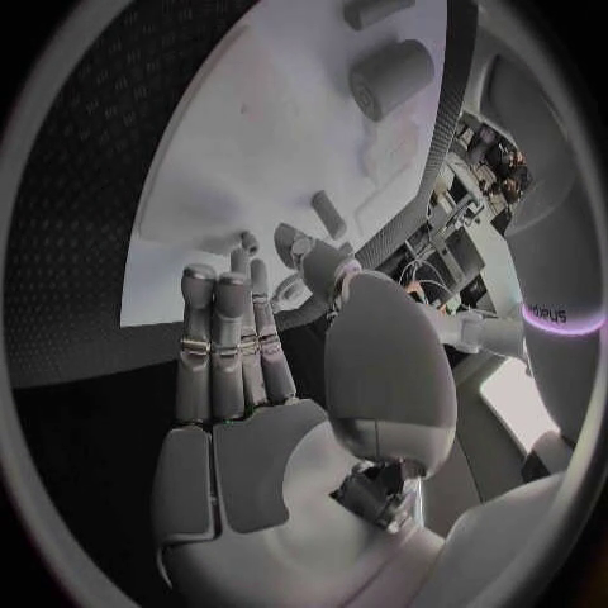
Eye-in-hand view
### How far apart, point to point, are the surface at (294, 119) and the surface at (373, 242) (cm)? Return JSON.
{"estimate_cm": 38}

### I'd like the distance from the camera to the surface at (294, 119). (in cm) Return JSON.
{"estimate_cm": 9}

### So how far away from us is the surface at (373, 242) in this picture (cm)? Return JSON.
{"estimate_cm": 41}

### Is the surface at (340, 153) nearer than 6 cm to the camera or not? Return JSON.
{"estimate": false}

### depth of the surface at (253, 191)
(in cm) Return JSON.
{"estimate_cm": 12}

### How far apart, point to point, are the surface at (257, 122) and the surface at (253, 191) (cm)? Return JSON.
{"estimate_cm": 5}

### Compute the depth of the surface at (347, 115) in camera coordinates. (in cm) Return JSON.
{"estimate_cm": 10}

